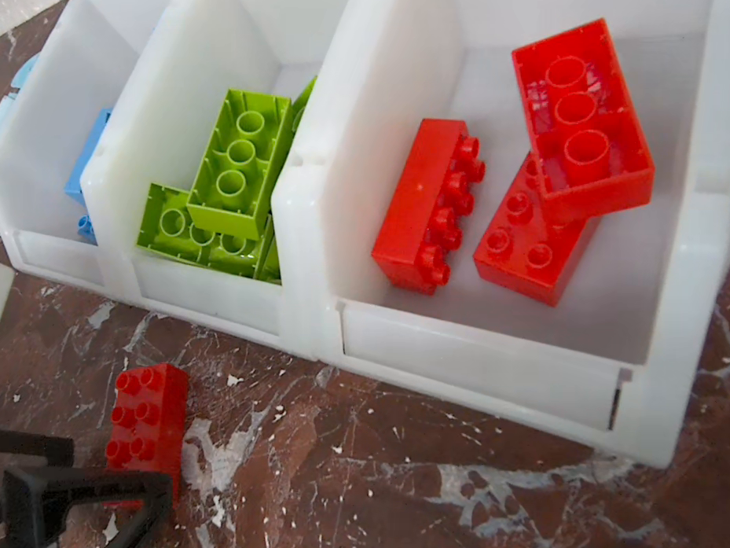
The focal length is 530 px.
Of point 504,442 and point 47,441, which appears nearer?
point 504,442

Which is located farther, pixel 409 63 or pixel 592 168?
pixel 409 63

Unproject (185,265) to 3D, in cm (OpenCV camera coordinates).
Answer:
(-8.7, -0.4, 24.3)

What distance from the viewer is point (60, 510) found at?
16.9cm

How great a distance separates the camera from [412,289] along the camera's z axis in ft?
0.777

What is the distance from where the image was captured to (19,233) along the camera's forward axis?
0.312 meters

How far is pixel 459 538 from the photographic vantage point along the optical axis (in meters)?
0.198

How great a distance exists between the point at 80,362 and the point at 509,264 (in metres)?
0.257

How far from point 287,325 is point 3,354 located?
25.9cm

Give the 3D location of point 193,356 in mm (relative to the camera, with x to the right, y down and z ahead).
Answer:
(-94, 42, 277)

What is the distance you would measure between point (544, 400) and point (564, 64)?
0.375ft

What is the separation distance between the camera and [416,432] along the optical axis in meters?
0.219

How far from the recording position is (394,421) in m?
0.224

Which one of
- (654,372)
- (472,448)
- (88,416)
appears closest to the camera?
(654,372)

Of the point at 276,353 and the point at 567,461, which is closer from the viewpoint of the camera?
the point at 567,461

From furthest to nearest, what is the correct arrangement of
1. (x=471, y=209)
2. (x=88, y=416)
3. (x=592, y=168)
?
1. (x=88, y=416)
2. (x=471, y=209)
3. (x=592, y=168)

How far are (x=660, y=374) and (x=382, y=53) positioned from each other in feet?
0.449

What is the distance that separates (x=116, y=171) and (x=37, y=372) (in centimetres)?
16.3

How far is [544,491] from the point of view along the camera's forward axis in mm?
195

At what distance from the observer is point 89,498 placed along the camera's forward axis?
182 mm

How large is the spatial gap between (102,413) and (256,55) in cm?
21.8

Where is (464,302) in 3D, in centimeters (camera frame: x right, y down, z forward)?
(4.0, 1.2, 23.1)

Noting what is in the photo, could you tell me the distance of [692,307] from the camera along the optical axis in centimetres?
14.1
